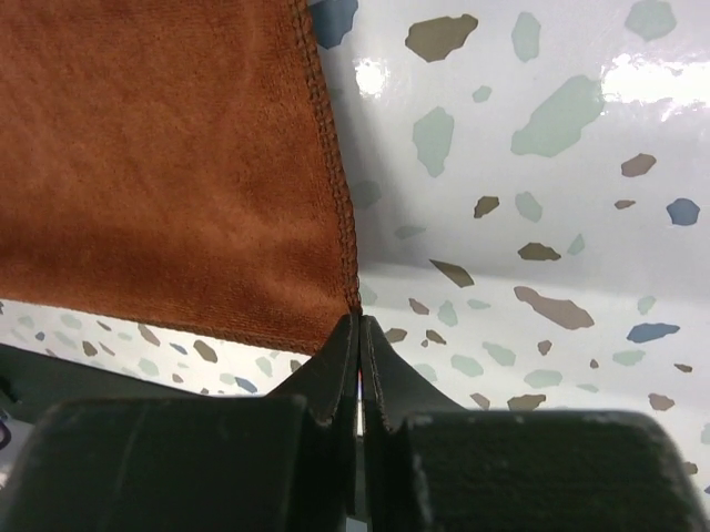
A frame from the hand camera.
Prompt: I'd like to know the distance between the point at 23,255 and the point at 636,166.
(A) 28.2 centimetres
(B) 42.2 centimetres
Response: (A)

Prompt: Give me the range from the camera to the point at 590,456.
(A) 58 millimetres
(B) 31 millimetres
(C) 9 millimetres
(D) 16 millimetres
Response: (B)

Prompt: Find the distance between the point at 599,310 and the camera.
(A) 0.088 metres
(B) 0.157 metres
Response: (B)

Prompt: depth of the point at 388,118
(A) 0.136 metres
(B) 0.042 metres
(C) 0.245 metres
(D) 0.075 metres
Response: (A)

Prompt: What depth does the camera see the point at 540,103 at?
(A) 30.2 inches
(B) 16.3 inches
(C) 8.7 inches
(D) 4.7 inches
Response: (D)

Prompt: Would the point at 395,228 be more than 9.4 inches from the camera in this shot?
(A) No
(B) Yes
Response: (A)

